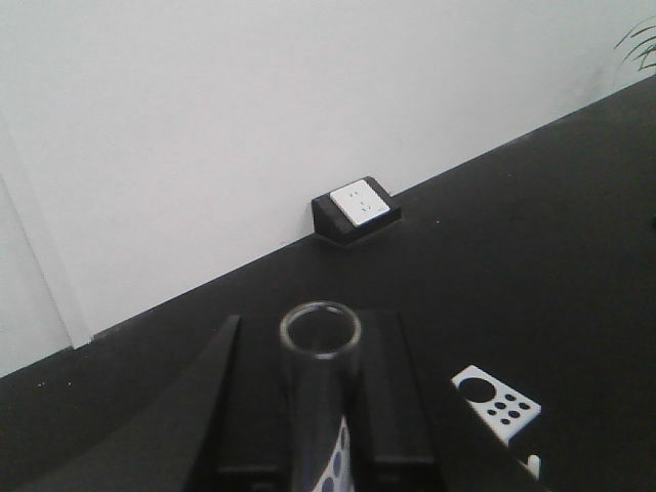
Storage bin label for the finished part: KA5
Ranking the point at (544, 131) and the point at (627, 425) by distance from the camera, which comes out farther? point at (544, 131)
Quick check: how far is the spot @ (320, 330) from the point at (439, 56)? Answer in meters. 1.013
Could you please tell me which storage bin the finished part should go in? The finished part should go in storage bin KA5.
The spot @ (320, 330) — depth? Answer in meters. 0.107
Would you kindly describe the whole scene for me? A dark, flat surface stretches across the view in front of a plain white wall, with a black block with a white top panel near the wall. A blurry grey, round-topped shape stands in the foreground, and to its right lies a flat white object with a large black circle and several smaller dark dots. A few green leaves show at the top right.
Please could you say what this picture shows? It shows a dark surface against a white wall, with a few black and white objects on it and a blurry grey, round-topped shape in the foreground.
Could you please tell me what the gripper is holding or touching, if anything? A blurry grey, round-topped shape is between dark blurred shapes in the foreground, but it isn't clear whether the gripper is holding or touching anything.
